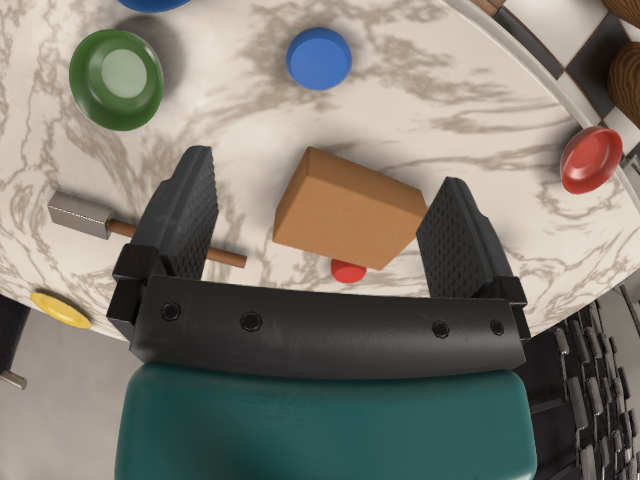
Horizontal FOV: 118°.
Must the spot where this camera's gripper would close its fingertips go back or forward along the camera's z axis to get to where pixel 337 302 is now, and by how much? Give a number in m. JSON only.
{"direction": "back", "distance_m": 0.062}

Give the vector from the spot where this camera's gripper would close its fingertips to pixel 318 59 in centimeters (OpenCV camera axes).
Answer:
(-0.4, -11.5, 7.5)

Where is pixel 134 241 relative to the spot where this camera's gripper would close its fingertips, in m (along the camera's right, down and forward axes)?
(-0.055, 0.020, -0.053)

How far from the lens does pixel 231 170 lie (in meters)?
0.314

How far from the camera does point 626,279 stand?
1117mm

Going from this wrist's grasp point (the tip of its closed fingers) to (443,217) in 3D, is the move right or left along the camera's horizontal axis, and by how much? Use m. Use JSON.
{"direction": "right", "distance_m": 0.048}

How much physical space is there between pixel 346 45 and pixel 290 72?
0.048 meters

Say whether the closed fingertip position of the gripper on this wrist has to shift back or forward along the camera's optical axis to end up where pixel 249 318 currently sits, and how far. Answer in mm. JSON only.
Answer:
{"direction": "back", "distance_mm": 68}

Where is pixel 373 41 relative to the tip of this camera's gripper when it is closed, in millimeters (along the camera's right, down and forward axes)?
(40, -139, 81)

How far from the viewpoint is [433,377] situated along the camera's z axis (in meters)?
0.062

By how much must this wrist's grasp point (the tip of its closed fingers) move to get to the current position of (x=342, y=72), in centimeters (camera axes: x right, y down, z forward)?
(1.4, -10.8, 8.3)

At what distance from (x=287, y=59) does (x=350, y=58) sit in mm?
48

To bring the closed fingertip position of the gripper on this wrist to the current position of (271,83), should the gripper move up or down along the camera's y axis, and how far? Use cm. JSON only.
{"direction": "up", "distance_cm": 11.4}

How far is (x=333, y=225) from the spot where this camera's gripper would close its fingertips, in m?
0.179

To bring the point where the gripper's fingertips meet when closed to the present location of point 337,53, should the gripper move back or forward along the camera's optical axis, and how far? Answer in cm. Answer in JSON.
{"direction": "forward", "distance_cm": 7.1}

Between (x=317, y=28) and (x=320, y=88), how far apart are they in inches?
1.94

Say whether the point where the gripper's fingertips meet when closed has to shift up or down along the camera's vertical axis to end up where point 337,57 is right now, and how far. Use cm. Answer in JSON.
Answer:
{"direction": "up", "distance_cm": 11.6}

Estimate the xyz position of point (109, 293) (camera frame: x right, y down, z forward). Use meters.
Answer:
(-0.443, 0.112, 0.541)

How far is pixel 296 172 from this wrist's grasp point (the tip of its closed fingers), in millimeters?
182

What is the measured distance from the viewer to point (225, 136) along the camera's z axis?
0.281 metres
